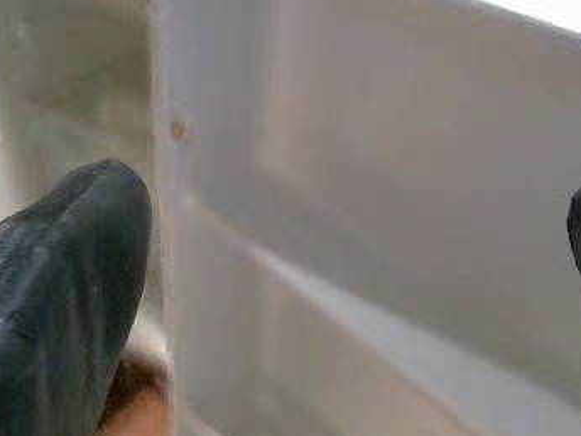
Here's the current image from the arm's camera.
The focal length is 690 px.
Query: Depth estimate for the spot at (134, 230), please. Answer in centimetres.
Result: About 9.5 centimetres
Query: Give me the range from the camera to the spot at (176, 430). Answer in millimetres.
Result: About 648 millimetres
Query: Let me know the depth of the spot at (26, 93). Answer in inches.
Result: About 31.8 inches
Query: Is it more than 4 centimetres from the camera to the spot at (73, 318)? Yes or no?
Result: Yes
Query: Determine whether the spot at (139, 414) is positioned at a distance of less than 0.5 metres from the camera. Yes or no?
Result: No
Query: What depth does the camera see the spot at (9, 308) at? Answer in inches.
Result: About 2.5 inches
